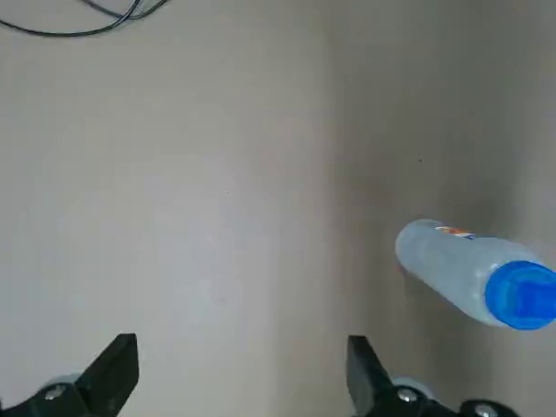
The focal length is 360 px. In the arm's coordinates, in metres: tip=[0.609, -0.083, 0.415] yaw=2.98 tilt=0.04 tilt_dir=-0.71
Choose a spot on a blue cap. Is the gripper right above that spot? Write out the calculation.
Blue cap: at (520, 291)
Spot straight below the gripper: (271, 229)
Gap right in the picture ~ 0.230 m
Gap up in the picture ~ -0.027 m
Picture right, in the arm's axes = (cos(yaw), sin(yaw)) = (cos(2.98), sin(2.98)) = (-0.987, 0.161)
Picture up, in the arm's axes = (-sin(yaw), cos(yaw)) = (-0.161, -0.987)
Move = gap right * picture right + gap up * picture up = 0.230 * (-0.987, 0.161) + (-0.027) * (-0.161, -0.987) = (-0.223, 0.064) m
New position = tip + move = (0.609, -0.083) + (-0.223, 0.064) = (0.386, -0.019) m
Length of the move = sqrt((-0.223)**2 + 0.064**2) = 0.232 m
Lined up (within 0.02 m)? 0.232 >= 0.02, so no
